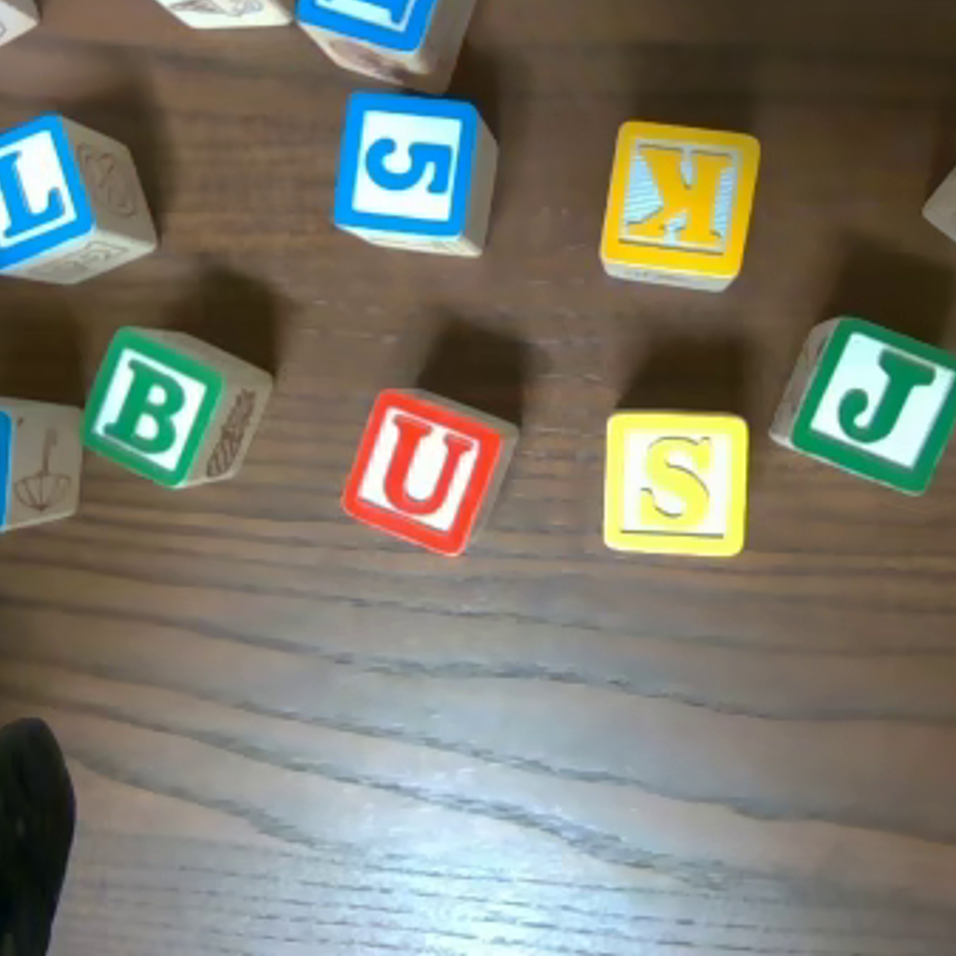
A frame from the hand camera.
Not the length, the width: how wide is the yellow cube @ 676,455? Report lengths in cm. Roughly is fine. about 3 cm
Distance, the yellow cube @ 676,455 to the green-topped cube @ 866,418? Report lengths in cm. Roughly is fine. about 4 cm
